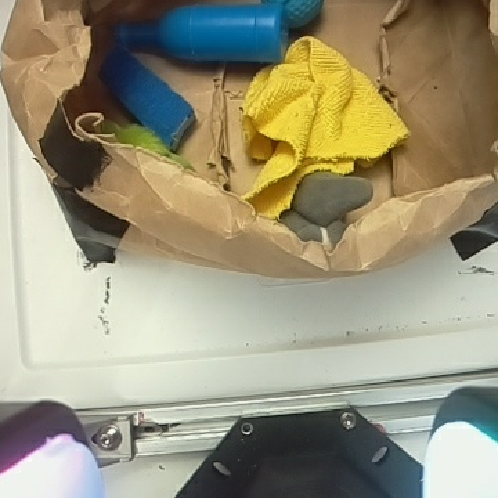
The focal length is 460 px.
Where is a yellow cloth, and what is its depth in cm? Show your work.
Pixel: (321, 115)
Opposite edges: (249, 156), (369, 79)
Apparent size = √((369 - 249)² + (156 - 79)²) = 143 px
True size ≈ 8.5 cm
Depth = focal length · true size / apparent size = 460 · 8.5 / 143 = 27.3 cm
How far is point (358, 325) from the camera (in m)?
0.281
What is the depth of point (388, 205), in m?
0.164
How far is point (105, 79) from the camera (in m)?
0.278
